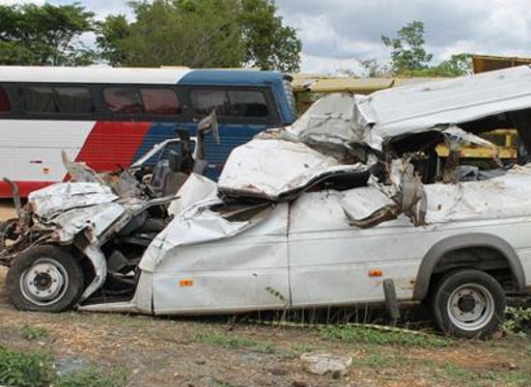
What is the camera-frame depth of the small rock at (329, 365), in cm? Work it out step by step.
Edge pixels: (300, 361), (352, 363)
Physical size parallel to the image plane: about 32.8 cm
Size in pixels = sqrt((352 - 300)^2 + (363 - 361)^2) = 52 px
Focal length: about 780 px
Depth = focal length * physical size / size in pixels = 780 * 32.8 / 52 = 492.0 cm
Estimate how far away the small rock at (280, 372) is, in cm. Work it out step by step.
Edge pixels: (269, 371), (288, 371)
Physical size parallel to the image plane: about 11.5 cm
Size in pixels = 288 - 269 = 19 px
Depth = focal length * physical size / size in pixels = 780 * 11.5 / 19 = 472.1 cm
